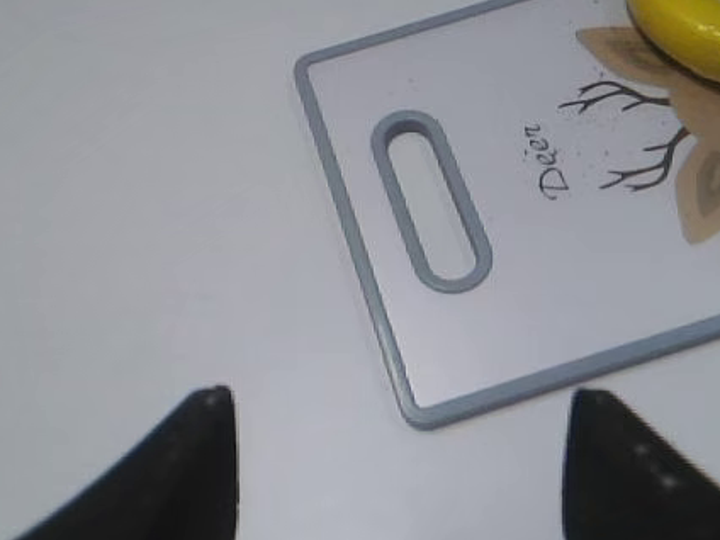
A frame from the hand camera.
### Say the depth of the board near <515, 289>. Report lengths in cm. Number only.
39.7

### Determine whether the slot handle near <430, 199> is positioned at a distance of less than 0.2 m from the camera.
nope

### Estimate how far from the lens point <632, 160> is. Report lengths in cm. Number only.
41.8

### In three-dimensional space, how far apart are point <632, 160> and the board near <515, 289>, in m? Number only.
0.093

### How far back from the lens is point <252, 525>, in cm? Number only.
37.3

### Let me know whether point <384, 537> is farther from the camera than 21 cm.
yep

